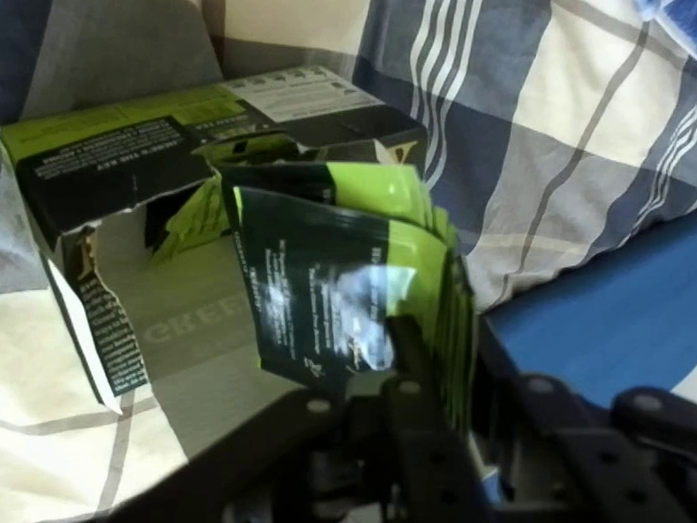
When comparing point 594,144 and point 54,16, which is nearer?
point 54,16

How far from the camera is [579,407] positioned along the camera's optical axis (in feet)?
0.399

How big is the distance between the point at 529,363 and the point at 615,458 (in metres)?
0.505

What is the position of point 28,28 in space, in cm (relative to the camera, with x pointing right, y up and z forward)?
(-10.5, 7.6, 21.2)

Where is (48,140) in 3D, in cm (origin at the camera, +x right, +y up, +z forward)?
(-9.8, 4.0, 20.9)

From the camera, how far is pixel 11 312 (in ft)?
0.924

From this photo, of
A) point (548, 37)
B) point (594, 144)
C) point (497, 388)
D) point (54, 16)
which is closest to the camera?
point (497, 388)

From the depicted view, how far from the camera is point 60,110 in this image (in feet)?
0.757

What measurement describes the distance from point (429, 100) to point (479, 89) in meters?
0.038

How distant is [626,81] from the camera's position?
1.492 feet

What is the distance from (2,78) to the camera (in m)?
0.216

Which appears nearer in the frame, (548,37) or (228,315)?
(228,315)

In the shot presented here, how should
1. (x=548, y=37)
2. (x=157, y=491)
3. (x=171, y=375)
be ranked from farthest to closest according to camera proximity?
(x=548, y=37) > (x=171, y=375) > (x=157, y=491)

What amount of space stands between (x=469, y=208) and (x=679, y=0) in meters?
0.196

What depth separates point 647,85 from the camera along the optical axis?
46.9 cm

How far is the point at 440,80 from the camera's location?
0.362 metres

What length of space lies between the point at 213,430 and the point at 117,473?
23.2 centimetres

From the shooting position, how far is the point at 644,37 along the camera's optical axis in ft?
1.438

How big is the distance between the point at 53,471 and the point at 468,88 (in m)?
0.317

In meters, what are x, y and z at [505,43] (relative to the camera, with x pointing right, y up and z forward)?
(0.089, 0.124, 0.378)

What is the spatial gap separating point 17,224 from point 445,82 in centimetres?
23.2

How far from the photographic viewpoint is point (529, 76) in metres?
0.402
